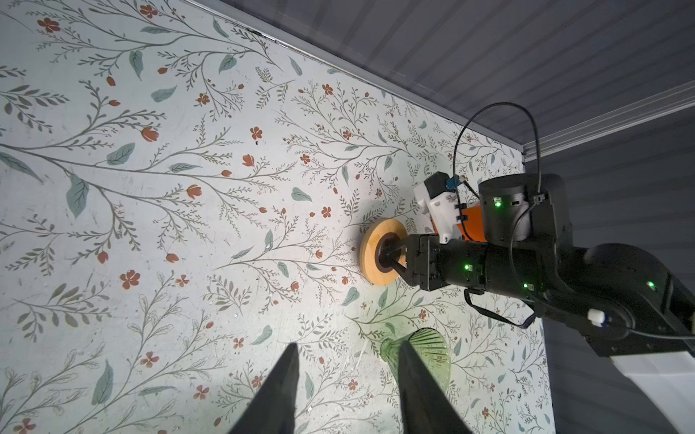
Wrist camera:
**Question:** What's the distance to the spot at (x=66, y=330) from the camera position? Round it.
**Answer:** Its depth is about 22 cm.

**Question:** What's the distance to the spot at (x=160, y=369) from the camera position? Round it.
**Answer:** Its depth is about 25 cm.

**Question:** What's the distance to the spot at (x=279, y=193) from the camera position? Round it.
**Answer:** Its depth is about 34 cm.

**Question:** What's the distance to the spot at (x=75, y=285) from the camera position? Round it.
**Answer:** Its depth is about 23 cm.

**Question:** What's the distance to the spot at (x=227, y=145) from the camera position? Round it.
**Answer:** Its depth is about 32 cm.

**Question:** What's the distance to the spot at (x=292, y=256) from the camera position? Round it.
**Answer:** Its depth is about 34 cm.

